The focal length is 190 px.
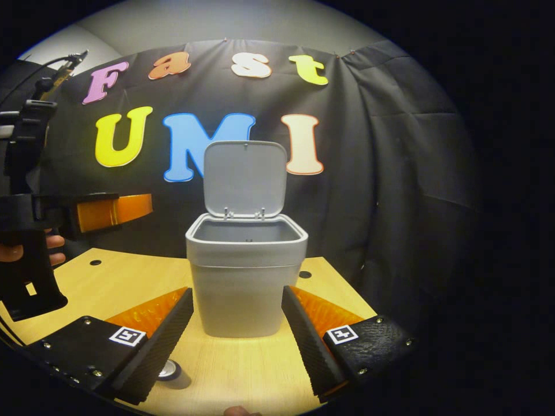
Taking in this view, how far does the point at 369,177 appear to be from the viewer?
80.8 cm

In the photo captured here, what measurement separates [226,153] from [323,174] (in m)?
0.477

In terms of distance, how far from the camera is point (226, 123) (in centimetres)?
61.6

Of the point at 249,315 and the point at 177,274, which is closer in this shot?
the point at 249,315

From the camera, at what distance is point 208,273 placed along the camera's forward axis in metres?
0.256

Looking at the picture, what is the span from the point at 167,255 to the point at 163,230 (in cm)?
12.8

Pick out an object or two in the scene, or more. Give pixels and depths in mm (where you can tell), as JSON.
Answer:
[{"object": "wooden desktop", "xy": [232, 369]}, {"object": "garbage bin", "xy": [243, 289], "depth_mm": 277}]

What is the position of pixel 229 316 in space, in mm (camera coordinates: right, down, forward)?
(-80, 241, 291)

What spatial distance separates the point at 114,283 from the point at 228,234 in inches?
17.30

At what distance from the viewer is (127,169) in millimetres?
535

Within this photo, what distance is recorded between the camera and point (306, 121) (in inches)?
27.28

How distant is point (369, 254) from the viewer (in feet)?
2.773

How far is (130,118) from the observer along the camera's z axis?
0.495 metres

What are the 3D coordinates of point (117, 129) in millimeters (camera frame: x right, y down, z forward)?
(-644, -396, 482)

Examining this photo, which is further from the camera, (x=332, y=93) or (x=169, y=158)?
(x=332, y=93)

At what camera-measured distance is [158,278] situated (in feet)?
1.583

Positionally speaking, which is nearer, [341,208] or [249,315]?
[249,315]

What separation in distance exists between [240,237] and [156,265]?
411 millimetres
